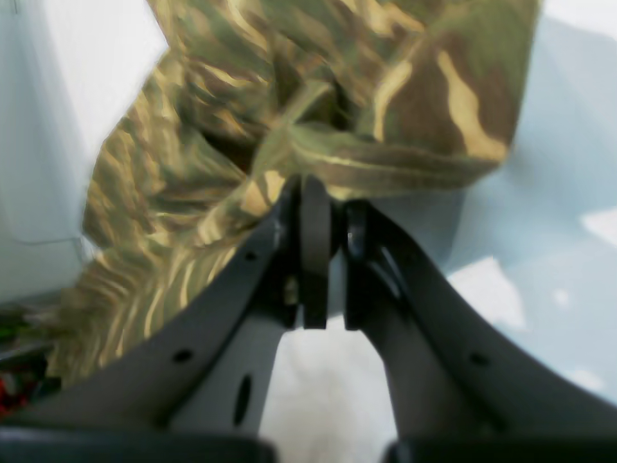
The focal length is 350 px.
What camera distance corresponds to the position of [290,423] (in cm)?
36.0

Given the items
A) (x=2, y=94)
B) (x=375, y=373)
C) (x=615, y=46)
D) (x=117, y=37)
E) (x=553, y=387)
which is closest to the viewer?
(x=553, y=387)

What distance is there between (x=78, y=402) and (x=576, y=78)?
221 millimetres

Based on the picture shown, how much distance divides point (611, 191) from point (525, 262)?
2.07 inches

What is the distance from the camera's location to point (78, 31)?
558 millimetres

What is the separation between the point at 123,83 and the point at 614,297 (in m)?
0.56

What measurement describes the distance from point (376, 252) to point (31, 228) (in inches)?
32.16

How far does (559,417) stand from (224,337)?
0.170ft

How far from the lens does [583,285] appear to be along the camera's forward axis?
17.1 cm

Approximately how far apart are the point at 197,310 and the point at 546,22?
20.9 centimetres

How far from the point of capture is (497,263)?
0.652 ft

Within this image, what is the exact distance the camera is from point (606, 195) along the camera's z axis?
161 mm

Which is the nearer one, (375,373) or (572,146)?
(572,146)

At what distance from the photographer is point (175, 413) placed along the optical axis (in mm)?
49

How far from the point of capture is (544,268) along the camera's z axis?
18.3 centimetres

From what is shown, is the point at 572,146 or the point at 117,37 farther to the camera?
the point at 117,37

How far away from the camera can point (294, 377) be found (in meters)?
0.35

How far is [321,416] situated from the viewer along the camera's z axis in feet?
1.07

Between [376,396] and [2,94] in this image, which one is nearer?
[376,396]

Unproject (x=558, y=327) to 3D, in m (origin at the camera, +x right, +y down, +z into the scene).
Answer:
(0.136, 0.052, 0.182)

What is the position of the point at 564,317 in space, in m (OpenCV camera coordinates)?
(0.137, 0.046, 0.179)

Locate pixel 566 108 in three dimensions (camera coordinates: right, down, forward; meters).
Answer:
(0.129, -0.061, 0.167)

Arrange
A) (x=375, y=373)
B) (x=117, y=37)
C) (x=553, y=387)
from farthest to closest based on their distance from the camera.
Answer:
(x=117, y=37), (x=375, y=373), (x=553, y=387)
